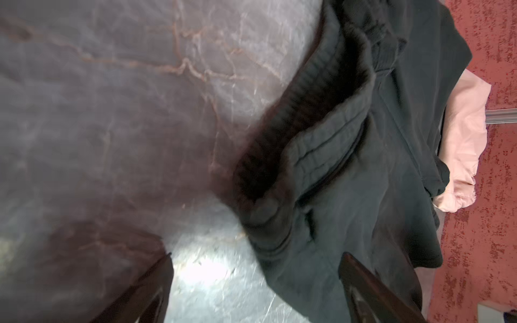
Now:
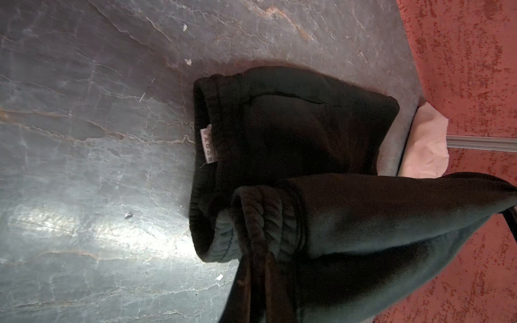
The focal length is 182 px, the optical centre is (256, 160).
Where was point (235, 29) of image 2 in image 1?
out of view
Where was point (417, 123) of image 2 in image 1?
[455, 94]
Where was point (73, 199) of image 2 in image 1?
out of view
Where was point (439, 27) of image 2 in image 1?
out of view
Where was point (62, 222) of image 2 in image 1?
out of view
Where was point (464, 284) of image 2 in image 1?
out of view
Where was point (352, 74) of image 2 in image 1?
hidden
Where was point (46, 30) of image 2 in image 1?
out of view
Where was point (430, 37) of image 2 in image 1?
out of view
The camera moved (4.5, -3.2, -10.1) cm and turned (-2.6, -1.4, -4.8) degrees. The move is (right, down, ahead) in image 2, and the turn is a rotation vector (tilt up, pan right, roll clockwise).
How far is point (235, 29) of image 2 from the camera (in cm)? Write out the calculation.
Same point in image 1: out of view, so can't triangulate
Depth ≈ 20.9 cm
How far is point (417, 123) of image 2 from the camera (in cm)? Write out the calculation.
Same point in image 1: (455, 94)
Lens distortion: small
Without the rotation = (455, 94) rotated by (2.6, 1.4, 4.8) degrees = (474, 100)
Disparity in x = 474 - 417 = 57 px
Pixels from centre = 474 - 256 = 218 px
Depth = (focal length × move right - pixels from centre × move ahead) / disparity = (182 × 4.5 - 218 × (-10.1)) / 57 = (819 - (-2201.8)) / 57 = 3020.8 / 57 = 53.0 cm
